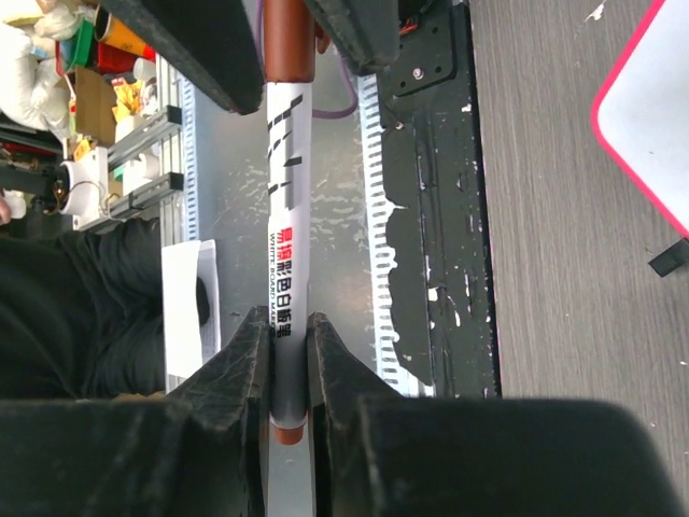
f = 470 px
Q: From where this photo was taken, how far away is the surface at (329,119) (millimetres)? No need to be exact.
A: 556mm
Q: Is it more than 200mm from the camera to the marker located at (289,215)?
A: no
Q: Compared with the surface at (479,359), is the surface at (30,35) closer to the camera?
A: no
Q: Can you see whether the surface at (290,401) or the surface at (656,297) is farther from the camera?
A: the surface at (656,297)
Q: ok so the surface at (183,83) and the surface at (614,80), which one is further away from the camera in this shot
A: the surface at (183,83)
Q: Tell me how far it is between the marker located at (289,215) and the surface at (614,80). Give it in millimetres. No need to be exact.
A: 307mm
